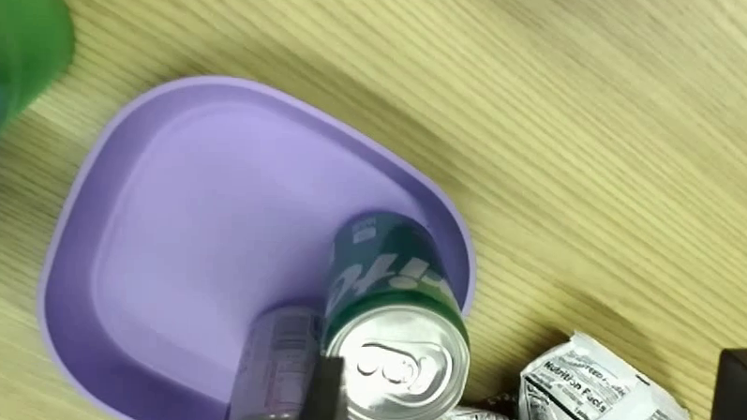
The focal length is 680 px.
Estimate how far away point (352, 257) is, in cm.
28.6
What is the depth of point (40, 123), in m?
0.308
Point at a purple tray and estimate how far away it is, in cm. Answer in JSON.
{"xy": [223, 180], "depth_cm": 32.2}
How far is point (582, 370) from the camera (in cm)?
35.9
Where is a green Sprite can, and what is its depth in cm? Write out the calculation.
Pixel: (394, 318)
Opposite edges: (325, 343), (454, 298)
Apparent span = √((454 − 325)² + (343 − 298)²) = 137 px
True span ≈ 5.2 cm
Depth = focal length × true span / apparent span = 680 × 5.2 / 137 = 25.8 cm
